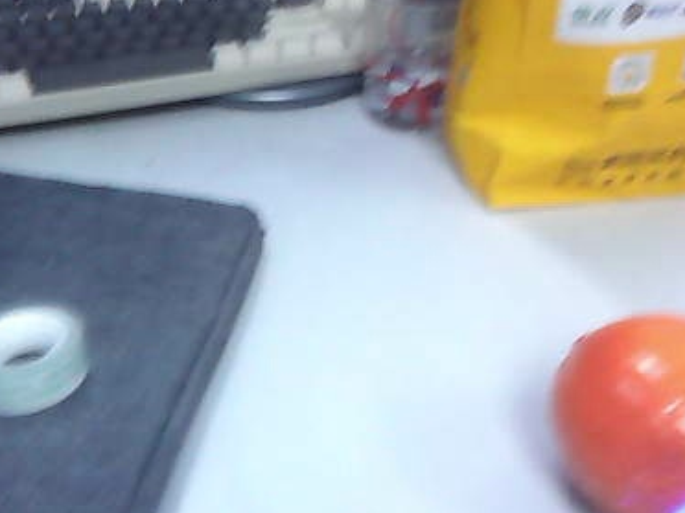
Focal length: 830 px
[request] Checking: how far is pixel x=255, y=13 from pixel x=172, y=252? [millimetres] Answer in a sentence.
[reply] The real-world distance between pixel x=255, y=13 and pixel x=172, y=252 is approximately 265 mm.
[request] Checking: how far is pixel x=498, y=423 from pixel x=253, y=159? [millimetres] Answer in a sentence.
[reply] The real-world distance between pixel x=498, y=423 and pixel x=253, y=159 is approximately 246 mm.
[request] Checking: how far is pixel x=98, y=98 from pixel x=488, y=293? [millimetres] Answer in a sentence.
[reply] The real-world distance between pixel x=98, y=98 and pixel x=488, y=293 is approximately 287 mm.
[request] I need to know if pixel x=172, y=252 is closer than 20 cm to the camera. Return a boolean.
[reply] False
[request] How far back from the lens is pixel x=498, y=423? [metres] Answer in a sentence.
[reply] Pixel x=498, y=423 appears at a camera distance of 0.356 m.
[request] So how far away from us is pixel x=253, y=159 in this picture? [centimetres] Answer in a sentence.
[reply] Pixel x=253, y=159 is at a depth of 52.4 cm.
